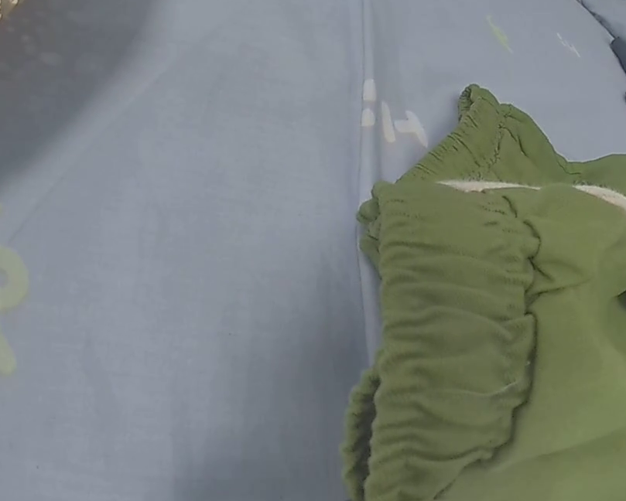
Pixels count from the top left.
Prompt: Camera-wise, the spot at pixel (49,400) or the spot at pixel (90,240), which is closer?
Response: Looks like the spot at pixel (49,400).

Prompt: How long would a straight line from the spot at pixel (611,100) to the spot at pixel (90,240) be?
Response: Looks like 0.607 m.

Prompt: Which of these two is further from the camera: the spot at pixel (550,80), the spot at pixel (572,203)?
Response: Farther: the spot at pixel (550,80)

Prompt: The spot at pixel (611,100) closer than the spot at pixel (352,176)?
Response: no

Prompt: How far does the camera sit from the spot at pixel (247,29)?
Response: 0.196 m.

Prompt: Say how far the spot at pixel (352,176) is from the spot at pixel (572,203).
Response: I'd say 0.098 m.

